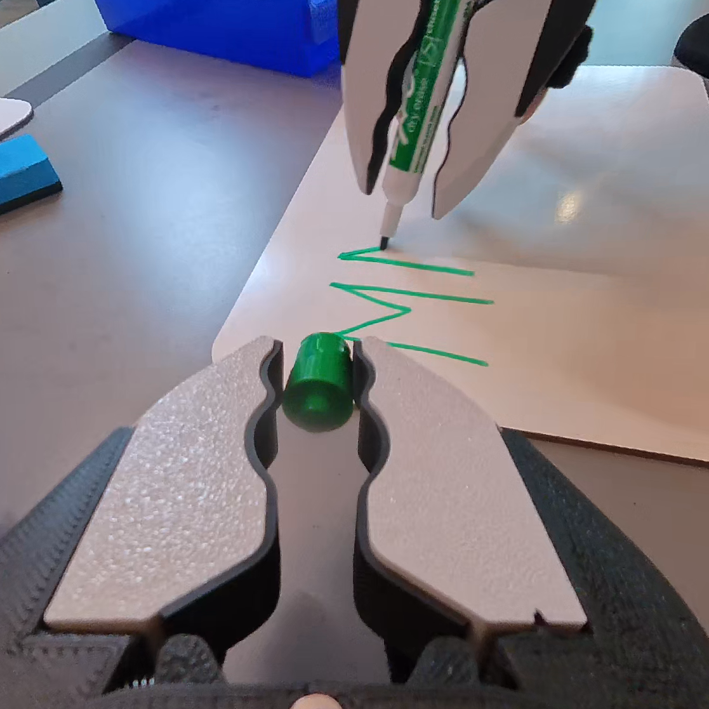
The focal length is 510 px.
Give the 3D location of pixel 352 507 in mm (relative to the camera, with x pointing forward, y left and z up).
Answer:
(172, 1, -53)

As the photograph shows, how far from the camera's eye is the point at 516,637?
0.204ft

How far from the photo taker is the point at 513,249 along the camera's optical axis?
25.8 cm

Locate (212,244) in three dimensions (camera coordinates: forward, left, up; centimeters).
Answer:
(27.5, 7.7, 5.9)

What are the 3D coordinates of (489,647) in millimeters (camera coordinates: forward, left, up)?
(62, -16, -36)

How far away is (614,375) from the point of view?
0.204 m

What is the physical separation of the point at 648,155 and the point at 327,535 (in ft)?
0.922

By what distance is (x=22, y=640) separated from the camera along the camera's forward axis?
0.057 metres

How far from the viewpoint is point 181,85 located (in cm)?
42.0

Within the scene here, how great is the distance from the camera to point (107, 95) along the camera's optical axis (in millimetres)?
416

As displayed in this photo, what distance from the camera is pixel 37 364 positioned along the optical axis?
0.222 meters

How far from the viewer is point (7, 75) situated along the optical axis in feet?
1.505

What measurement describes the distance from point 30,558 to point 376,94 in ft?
0.721

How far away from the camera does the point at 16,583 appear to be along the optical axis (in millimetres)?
63
